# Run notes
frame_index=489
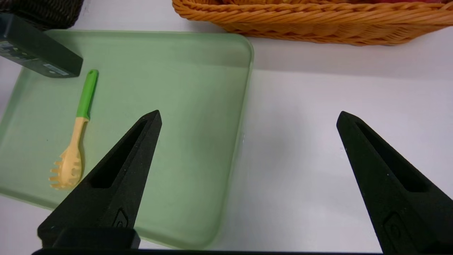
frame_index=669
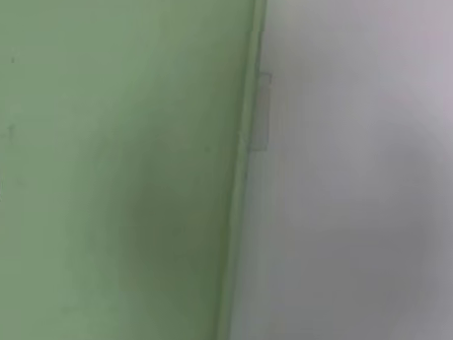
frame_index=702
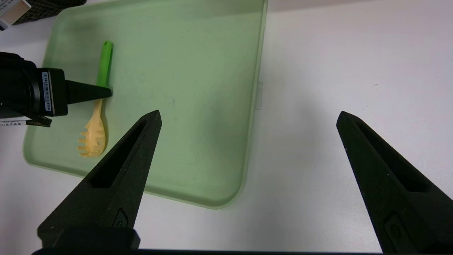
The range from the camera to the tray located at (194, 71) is 28.5 centimeters.
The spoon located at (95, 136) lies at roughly 31.0 centimeters from the camera.
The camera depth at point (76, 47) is 37.7 centimeters.
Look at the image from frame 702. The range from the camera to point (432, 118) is 19.3 centimeters.
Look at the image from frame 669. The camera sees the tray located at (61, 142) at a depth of 27.5 centimeters.
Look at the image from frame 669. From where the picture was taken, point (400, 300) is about 22.5 centimeters away.
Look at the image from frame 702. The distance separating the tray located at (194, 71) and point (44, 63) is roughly 29.7 centimeters.
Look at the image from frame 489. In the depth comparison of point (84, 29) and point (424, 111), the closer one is point (424, 111).
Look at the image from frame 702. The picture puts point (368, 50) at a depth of 22.1 centimeters.
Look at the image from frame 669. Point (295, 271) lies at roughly 23.7 centimeters from the camera.
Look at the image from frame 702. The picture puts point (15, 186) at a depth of 37.9 centimeters.
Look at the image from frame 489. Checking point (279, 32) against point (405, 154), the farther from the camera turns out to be point (279, 32).
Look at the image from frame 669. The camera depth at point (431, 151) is 23.3 centimeters.
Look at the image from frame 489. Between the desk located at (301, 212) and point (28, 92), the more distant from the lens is point (28, 92).
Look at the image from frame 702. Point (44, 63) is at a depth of 39.1 centimeters.
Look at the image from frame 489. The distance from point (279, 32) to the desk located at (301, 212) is 21.1 centimeters.
